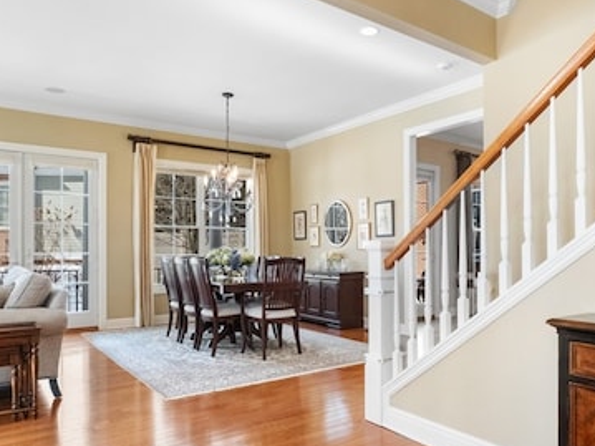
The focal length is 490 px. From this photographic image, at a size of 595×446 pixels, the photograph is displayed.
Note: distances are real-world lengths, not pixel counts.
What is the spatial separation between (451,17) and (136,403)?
3528mm

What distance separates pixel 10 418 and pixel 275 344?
2.62 m

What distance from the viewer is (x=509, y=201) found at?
323 centimetres

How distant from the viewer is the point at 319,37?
4.37 m

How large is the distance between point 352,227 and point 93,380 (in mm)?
3890

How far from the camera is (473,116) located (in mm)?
5377

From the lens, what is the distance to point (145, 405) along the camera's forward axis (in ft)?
12.0

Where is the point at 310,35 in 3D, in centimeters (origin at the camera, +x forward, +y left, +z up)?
(435, -14, 162)

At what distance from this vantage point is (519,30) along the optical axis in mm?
3381

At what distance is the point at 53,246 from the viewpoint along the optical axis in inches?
277

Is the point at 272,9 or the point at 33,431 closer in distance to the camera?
the point at 33,431

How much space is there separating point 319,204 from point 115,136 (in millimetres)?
3053

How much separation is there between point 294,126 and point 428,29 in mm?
4452

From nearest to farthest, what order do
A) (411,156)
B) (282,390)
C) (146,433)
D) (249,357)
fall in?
(146,433) → (282,390) → (249,357) → (411,156)

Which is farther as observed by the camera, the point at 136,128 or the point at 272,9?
the point at 136,128

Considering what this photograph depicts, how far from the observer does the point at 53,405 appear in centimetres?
378

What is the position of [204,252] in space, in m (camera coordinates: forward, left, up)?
(7.99, 1.41, -0.48)

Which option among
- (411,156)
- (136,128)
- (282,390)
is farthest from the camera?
(136,128)

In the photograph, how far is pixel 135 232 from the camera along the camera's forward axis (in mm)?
7405

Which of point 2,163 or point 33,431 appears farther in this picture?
point 2,163

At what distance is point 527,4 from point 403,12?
100cm

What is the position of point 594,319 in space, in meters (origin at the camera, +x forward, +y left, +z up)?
(1.78, -1.17, -0.38)

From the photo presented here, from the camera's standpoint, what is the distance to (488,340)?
238 centimetres
